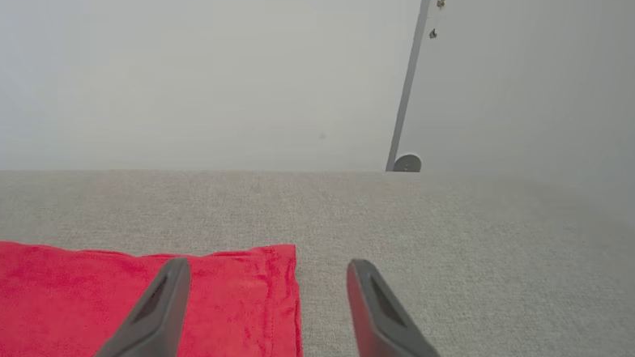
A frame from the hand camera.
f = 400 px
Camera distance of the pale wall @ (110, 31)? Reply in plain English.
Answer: Estimated at 47.0 cm.
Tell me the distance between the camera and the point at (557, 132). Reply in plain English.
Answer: I'd say 64.8 cm.
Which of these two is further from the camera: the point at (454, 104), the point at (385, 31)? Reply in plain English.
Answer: The point at (454, 104), I'd say.
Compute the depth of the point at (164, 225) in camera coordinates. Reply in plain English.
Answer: It's about 28.9 cm away.
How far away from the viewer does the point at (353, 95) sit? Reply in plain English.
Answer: 55.5 cm, roughly.
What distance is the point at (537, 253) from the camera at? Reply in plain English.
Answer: The depth is 31.2 cm.
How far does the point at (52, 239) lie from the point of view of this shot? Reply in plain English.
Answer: It's 26.0 cm away.
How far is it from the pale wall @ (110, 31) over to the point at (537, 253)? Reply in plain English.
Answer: roughly 49.8 cm
